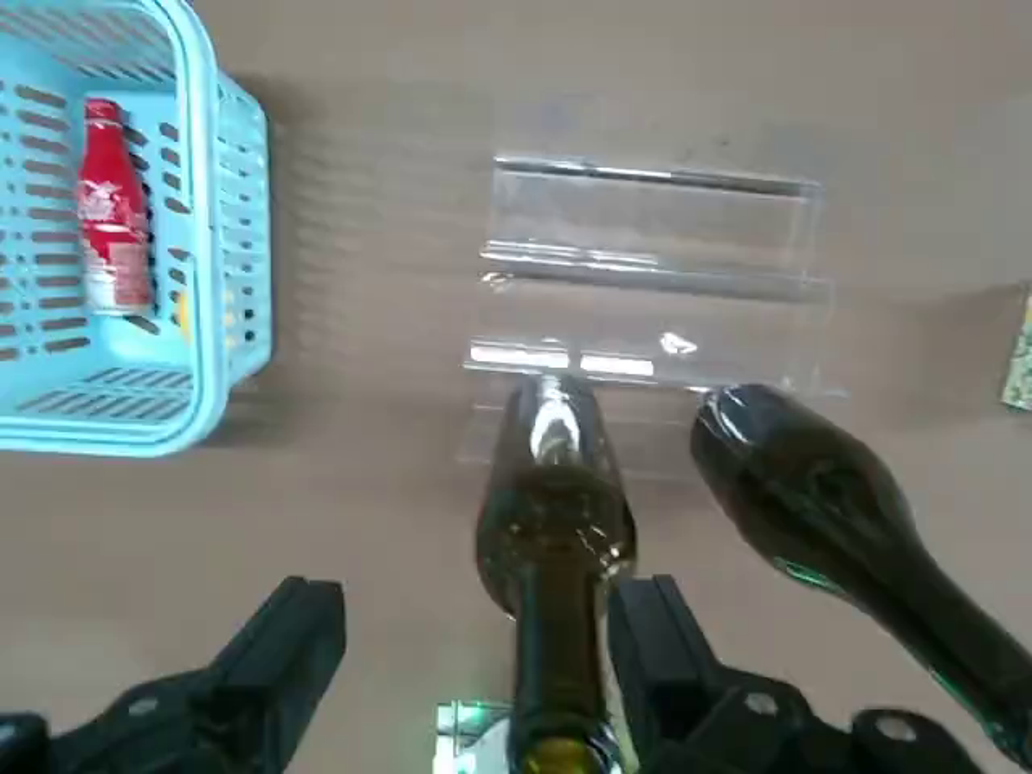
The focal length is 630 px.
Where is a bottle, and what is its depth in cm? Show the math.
Location: (113, 202)
Edges: (104, 101), (119, 315)
Span in the image = √((119 − 104)² + (315 − 101)²) = 215 px
Actual span ≈ 18.5 cm
Depth = focal length × actual span / span in the image = 630 × 18.5 / 215 = 54.2 cm
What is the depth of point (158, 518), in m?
0.65
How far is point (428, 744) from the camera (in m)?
0.71
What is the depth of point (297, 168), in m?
0.57
